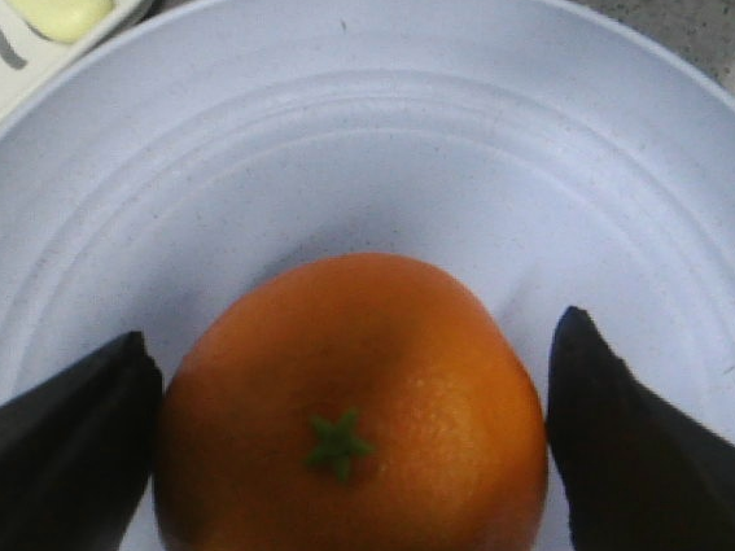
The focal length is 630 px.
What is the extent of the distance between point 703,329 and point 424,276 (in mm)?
89

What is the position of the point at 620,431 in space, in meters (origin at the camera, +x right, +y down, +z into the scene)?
(0.035, 0.021, 0.089)

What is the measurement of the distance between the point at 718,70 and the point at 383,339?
15.2 cm

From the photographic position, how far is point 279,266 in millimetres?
168

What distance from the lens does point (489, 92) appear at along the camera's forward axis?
16.9cm

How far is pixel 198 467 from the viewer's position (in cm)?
10.0

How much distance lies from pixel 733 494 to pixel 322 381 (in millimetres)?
55

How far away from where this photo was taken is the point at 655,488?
0.08m

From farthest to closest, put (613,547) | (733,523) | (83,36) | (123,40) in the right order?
(83,36) → (123,40) → (613,547) → (733,523)

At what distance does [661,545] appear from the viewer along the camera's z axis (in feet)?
0.26

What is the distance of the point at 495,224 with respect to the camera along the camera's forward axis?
0.17 m

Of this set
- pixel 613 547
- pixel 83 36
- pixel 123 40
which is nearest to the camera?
pixel 613 547

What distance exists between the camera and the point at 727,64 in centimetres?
18.9

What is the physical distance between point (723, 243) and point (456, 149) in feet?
0.23

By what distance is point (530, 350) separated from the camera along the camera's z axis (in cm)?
16.5

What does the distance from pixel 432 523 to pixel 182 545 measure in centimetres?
3.9

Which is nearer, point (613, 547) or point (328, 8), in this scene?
point (613, 547)

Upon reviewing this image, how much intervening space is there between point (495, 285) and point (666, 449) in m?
0.09

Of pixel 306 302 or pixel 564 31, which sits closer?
pixel 306 302

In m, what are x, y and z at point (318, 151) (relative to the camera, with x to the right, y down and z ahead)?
(-0.013, -0.034, 0.172)

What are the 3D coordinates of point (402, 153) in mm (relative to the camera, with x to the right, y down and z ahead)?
(10, -34, 174)

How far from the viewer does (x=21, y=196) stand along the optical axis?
14.7cm

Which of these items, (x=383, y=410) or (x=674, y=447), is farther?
(x=383, y=410)
